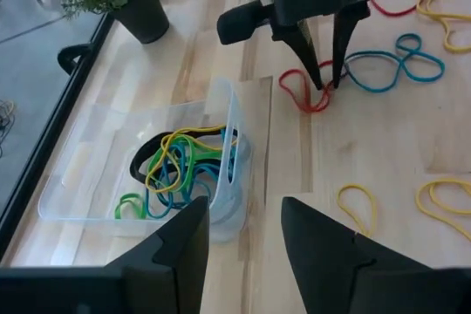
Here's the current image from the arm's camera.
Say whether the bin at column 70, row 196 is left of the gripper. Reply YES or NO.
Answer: YES
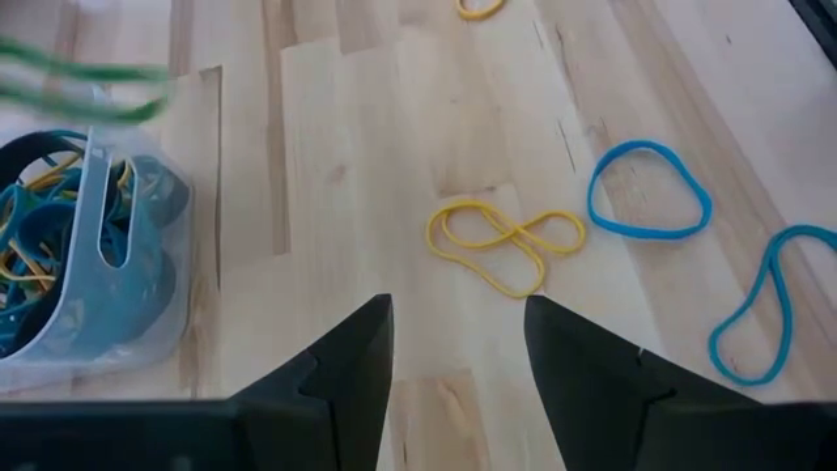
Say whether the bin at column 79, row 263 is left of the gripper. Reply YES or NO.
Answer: YES
